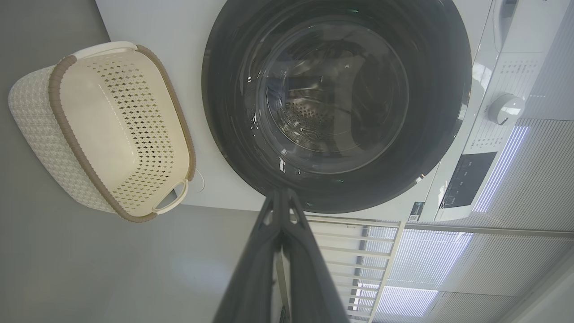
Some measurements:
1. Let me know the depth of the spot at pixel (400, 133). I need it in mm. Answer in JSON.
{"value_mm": 408}
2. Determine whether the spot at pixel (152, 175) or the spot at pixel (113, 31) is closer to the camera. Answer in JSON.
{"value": "spot at pixel (113, 31)"}
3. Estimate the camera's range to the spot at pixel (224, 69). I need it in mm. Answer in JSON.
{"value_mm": 368}
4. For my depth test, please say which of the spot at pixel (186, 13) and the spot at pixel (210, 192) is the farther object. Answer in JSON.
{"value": "spot at pixel (210, 192)"}
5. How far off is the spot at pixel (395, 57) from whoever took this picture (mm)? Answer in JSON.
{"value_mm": 355}
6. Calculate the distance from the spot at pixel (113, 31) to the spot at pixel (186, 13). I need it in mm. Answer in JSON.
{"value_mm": 155}
